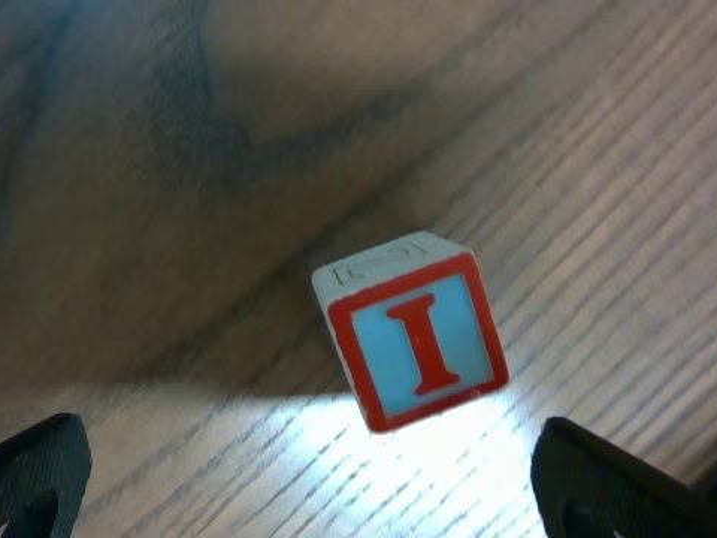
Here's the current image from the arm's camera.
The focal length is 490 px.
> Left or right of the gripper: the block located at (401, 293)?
right
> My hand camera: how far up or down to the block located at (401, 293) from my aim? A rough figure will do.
up by 3 cm
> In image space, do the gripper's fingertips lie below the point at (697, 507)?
no
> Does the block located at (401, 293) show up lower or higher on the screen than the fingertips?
higher
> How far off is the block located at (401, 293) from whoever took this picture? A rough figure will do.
9 cm
